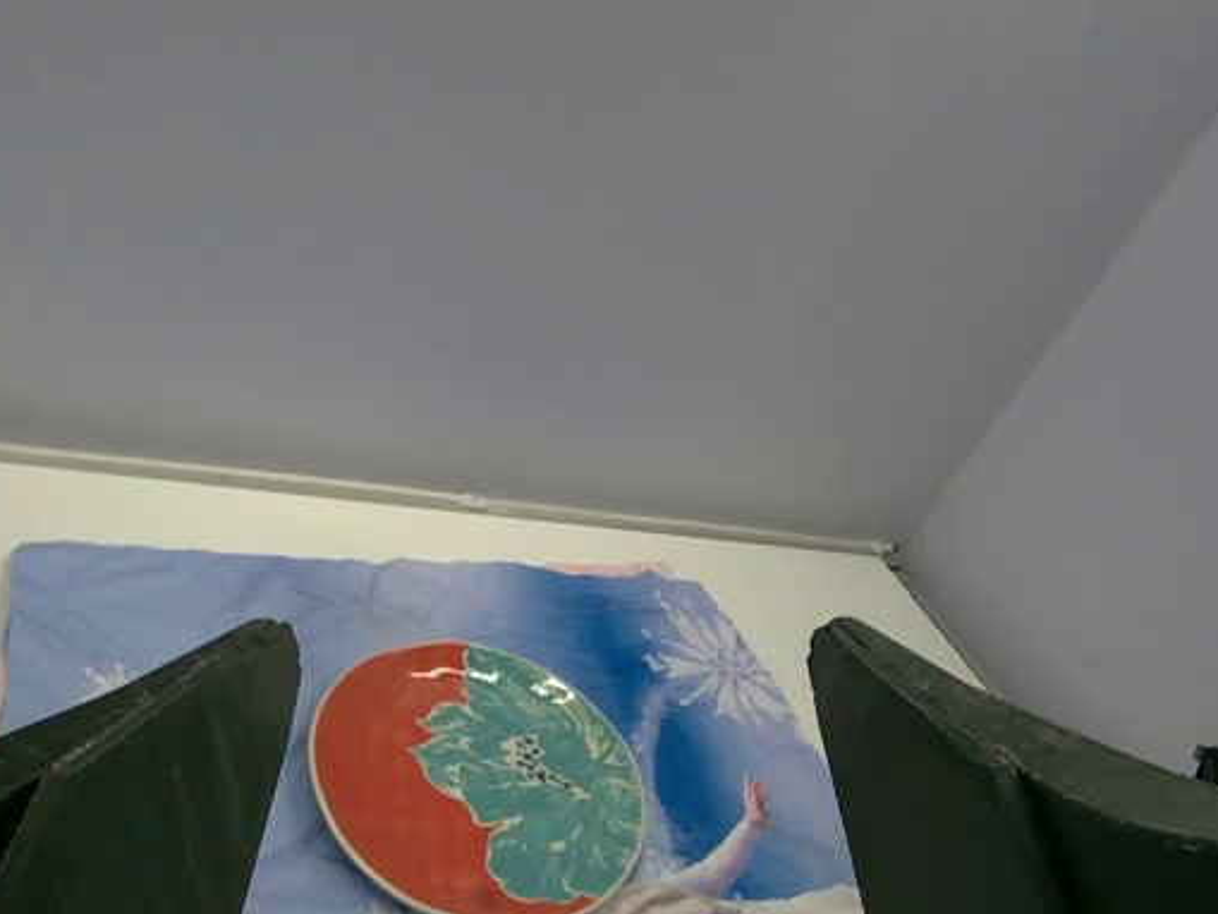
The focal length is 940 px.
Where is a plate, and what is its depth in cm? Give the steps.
Pixel: (482, 783)
Edge pixels: (334, 686), (618, 889)
Apparent size = √((618 − 334)² + (889 − 686)²) = 349 px
True size ≈ 21.3 cm
Depth = focal length × true size ÷ apparent size = 940 × 21.3 ÷ 349 = 57.4 cm
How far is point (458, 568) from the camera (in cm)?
74.6
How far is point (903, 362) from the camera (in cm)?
93.1
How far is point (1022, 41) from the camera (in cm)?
74.3
